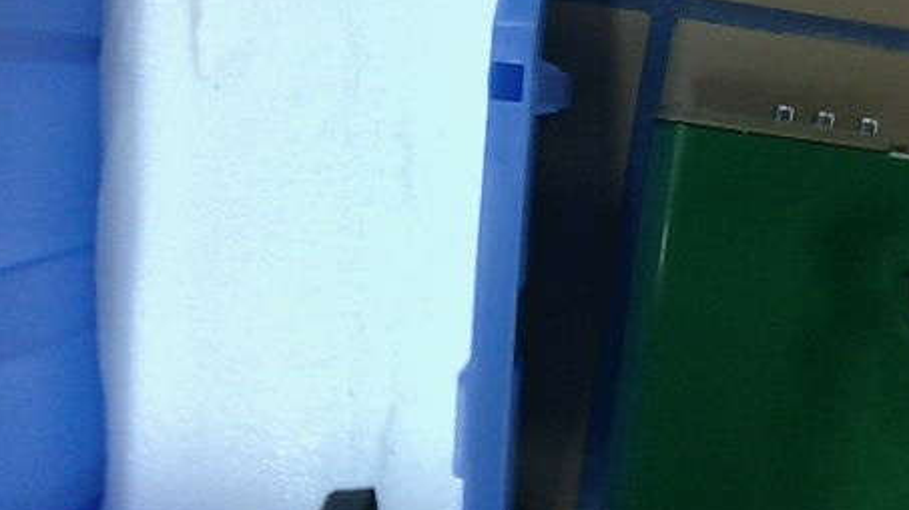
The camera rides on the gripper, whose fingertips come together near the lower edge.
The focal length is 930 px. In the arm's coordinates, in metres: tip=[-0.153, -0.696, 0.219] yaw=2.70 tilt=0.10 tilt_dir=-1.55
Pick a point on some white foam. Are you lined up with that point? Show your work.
White foam: pixel (293, 63)
Where the gripper would land: (644, 326)
Gap right in the image ≈ -0.134 m
Gap up in the image ≈ 0.096 m
Image right, in the arm's axes = (cos(yaw), sin(yaw)) = (cos(2.70), sin(2.70)) = (-0.904, 0.427)
Image up, in the arm's axes = (-sin(yaw), cos(yaw)) = (-0.427, -0.904)
Move = gap right × image right + gap up × image up = -0.134 × (-0.904, 0.427) + 0.096 × (-0.427, -0.904) = (0.080, -0.144) m
Goal = tip + move = (-0.153, -0.696) + (0.080, -0.144) = (-0.073, -0.840) m
Length of the move = √(0.080² + (-0.144)²) = 0.165 m
Lined up (within 0.02 m)? 0.165 ≥ 0.02, so no
